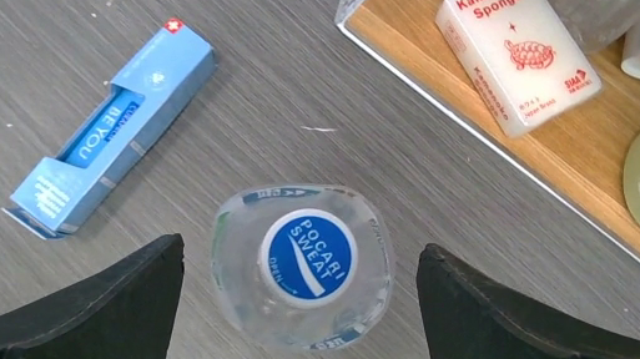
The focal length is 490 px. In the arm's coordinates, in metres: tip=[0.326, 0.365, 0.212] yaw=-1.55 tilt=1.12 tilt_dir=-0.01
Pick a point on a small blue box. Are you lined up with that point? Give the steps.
Small blue box: at (159, 81)
Spot straight below the gripper: (297, 251)
Offset right in the picture ≈ -0.087 m
Offset up in the picture ≈ 0.131 m
Picture right, in the arm's axes = (cos(yaw), sin(yaw)) = (cos(-1.55), sin(-1.55)) = (0.021, -1.000)
Picture up, in the arm's axes = (-sin(yaw), cos(yaw)) = (1.000, 0.021)
Move = offset right × picture right + offset up × picture up = -0.087 × (0.021, -1.000) + 0.131 × (1.000, 0.021) = (0.129, 0.090) m
Target = tip + move = (0.326, 0.365) + (0.129, 0.090) = (0.455, 0.455) m
Distance to move = √(0.129² + 0.090²) = 0.157 m
Lined up (within 0.02 m)? 0.157 ≥ 0.02, so no
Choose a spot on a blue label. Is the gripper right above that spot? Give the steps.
Blue label: at (311, 252)
Spot straight below the gripper: (297, 251)
Offset right in the picture ≈ 0.004 m
Offset up in the picture ≈ -0.001 m
Picture right, in the arm's axes = (cos(yaw), sin(yaw)) = (cos(-1.55), sin(-1.55)) = (0.021, -1.000)
Picture up, in the arm's axes = (-sin(yaw), cos(yaw)) = (1.000, 0.021)
Move = offset right × picture right + offset up × picture up = 0.004 × (0.021, -1.000) + (-0.001) × (1.000, 0.021) = (-0.001, -0.004) m
Target = tip + move = (0.326, 0.365) + (-0.001, -0.004) = (0.325, 0.361) m
Distance to move = √((-0.001)² + (-0.004)²) = 0.004 m
Lined up (within 0.02 m)? 0.004 < 0.02, so yes
